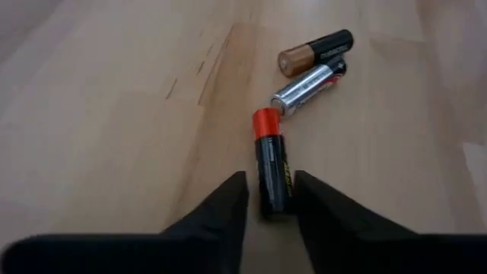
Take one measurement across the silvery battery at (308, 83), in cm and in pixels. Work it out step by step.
Physical size ≈ 1.1 cm
Endpoints: (303, 75), (315, 94)
Apparent size = √((315 − 303)² + (94 − 75)²) = 22 px
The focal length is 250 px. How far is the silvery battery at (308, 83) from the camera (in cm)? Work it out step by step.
Distance = focal length × physical size ÷ apparent size = 250 × 1.1 ÷ 22 = 12.5 cm
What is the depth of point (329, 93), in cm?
13.8
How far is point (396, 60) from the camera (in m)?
0.156
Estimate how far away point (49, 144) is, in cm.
11.0
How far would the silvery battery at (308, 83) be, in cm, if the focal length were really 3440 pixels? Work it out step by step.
Distance = focal length × physical size ÷ apparent size = 3440 × 1.1 ÷ 22 = 172.0 cm
